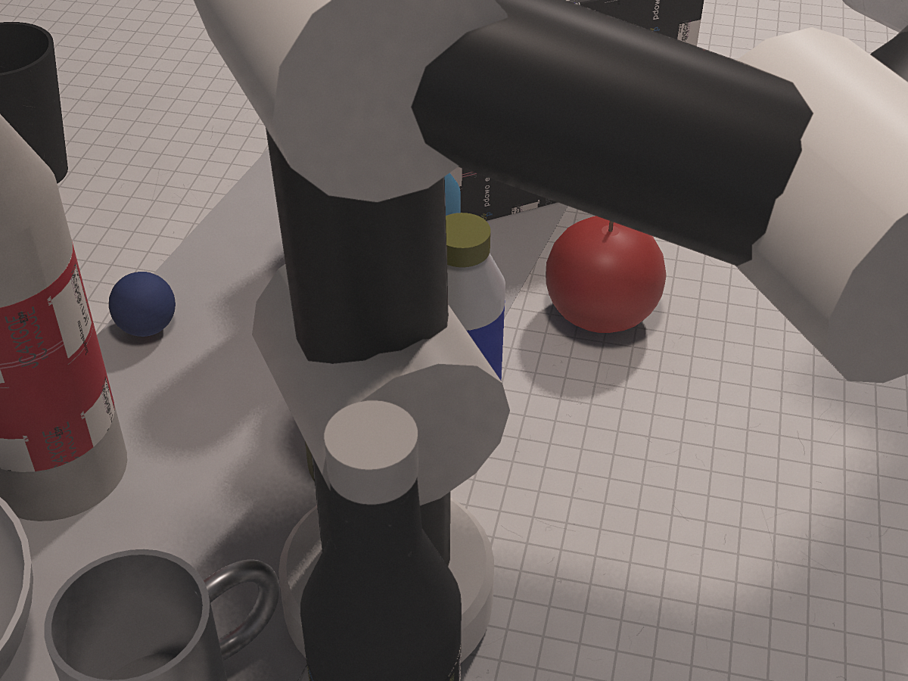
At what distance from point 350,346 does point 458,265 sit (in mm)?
193

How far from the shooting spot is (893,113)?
367mm

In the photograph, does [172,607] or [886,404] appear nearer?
[172,607]

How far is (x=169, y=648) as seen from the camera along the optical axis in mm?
596

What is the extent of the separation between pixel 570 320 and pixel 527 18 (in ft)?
1.29

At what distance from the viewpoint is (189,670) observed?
0.52m

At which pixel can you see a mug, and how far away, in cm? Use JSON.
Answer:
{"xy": [150, 619], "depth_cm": 57.9}

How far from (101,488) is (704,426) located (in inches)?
13.37

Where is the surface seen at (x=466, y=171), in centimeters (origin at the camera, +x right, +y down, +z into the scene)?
(0.8, -11.2, 81.9)

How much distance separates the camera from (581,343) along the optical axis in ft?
2.52

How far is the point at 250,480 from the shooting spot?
0.68 meters

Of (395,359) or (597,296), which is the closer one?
(395,359)

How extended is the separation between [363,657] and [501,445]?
279 mm

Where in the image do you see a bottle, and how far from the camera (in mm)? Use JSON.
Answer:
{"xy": [378, 562], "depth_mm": 418}

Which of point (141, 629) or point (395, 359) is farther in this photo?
point (141, 629)

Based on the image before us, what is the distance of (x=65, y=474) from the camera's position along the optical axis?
643 millimetres

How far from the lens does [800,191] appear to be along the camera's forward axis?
0.37 meters

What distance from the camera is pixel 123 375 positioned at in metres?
0.74

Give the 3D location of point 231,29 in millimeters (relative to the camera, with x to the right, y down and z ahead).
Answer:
(-69, -97, 386)
